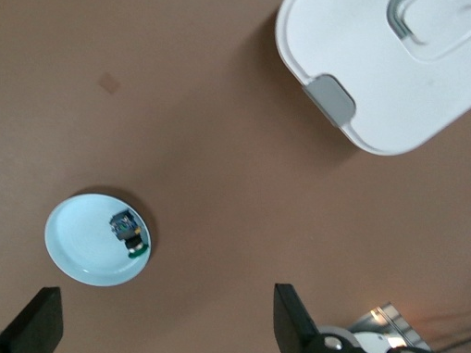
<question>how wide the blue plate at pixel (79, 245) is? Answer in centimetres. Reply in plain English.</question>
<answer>From the image, the width of the blue plate at pixel (79, 245) is estimated at 18.5 centimetres.</answer>
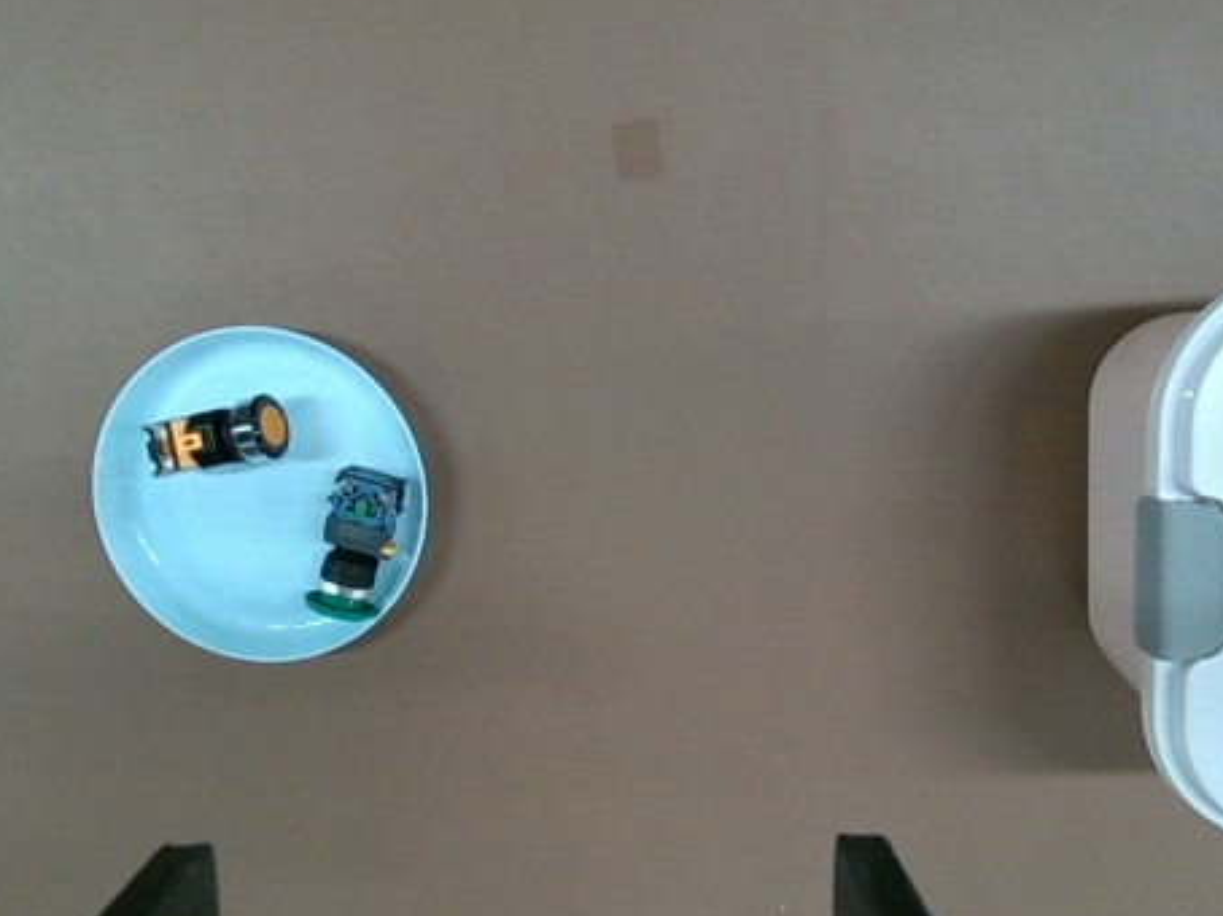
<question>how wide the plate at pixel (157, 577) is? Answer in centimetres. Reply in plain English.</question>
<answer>From the image, the width of the plate at pixel (157, 577) is estimated at 18.7 centimetres.</answer>
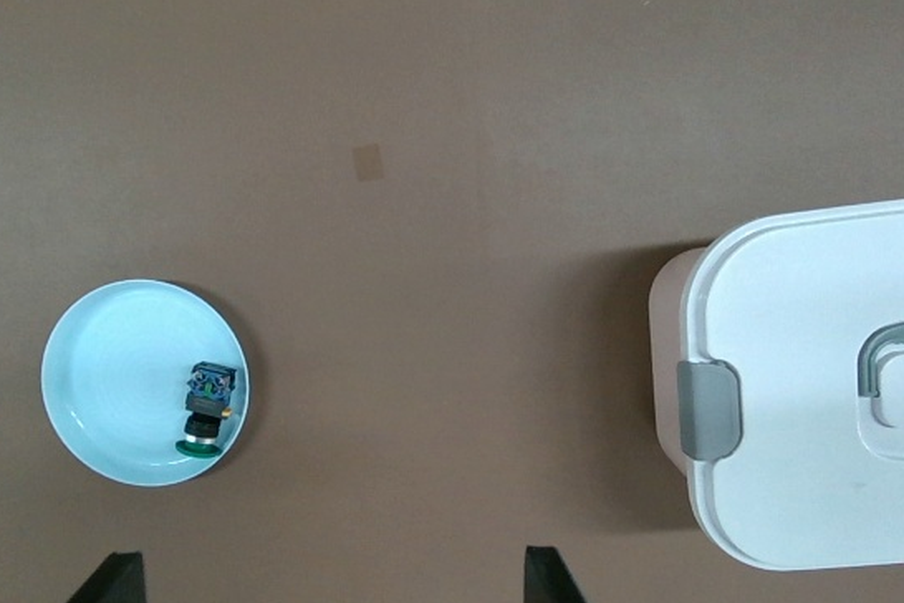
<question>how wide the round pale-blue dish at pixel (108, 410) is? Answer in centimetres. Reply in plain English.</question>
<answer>From the image, the width of the round pale-blue dish at pixel (108, 410) is estimated at 18.3 centimetres.</answer>
